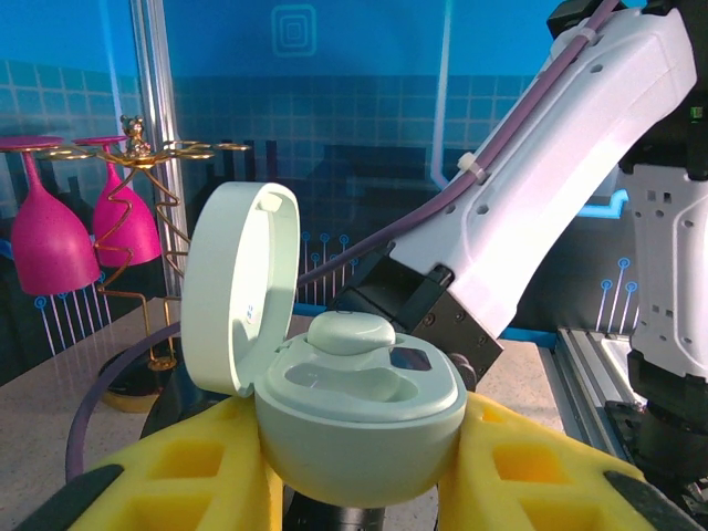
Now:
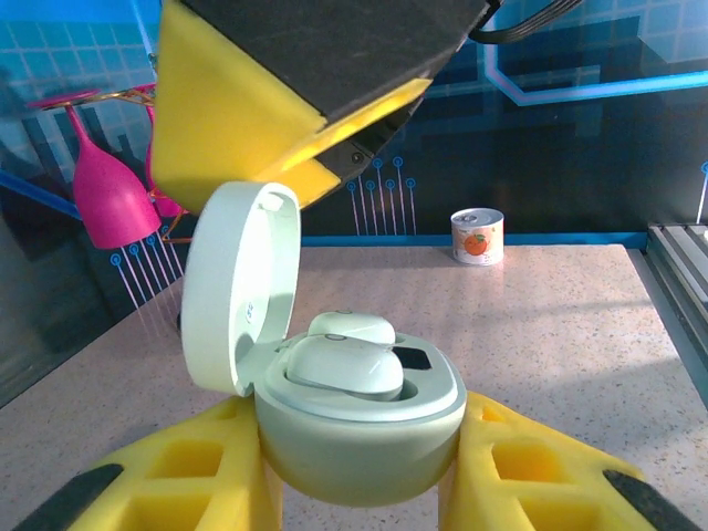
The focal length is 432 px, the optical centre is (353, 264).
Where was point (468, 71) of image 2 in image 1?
[416, 171]
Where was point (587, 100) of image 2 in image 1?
hidden
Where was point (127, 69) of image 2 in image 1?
[91, 114]
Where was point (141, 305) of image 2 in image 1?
[58, 353]
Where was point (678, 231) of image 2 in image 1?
[581, 336]
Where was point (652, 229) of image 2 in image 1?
[560, 331]
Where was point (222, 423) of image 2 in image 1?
on the gripper
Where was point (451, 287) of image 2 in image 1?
hidden
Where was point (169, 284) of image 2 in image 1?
[94, 332]
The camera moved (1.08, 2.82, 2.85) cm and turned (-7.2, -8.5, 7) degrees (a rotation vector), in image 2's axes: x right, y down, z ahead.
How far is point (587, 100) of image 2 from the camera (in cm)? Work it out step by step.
Match in image 1: hidden, so can't triangulate
Estimated depth: about 60.8 cm
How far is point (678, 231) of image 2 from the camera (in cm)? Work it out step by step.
Match in image 1: (581, 336)
Lens distortion: small
Corrected for the turn = (581, 336) rotated by (7.2, 8.5, -7) degrees = (672, 251)
Shift in y = 251 - 231 = 20 px
Pixels from centre = 251 - 264 = -13 px
Depth = (focal length * move down - pixels from centre * move ahead) / shift = (432 * 2.82 - (-13) * 2.85) / 20 = (1218.24 - (-37.05)) / 20 = 1255.29 / 20 = 62.8 cm
